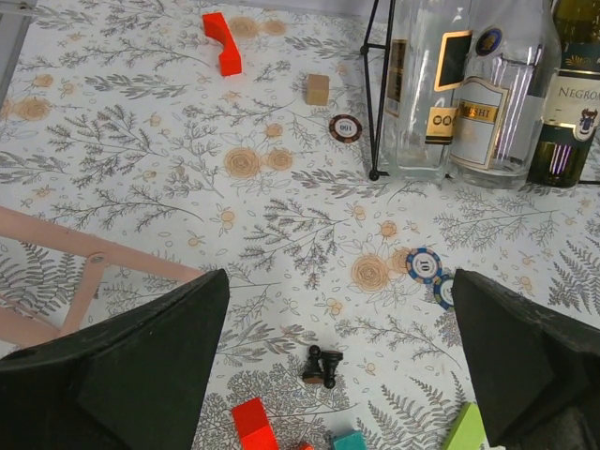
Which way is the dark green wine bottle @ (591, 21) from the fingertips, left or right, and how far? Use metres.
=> 0.24 metres to the right
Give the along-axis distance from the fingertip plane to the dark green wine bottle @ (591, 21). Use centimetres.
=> About 33 centimetres
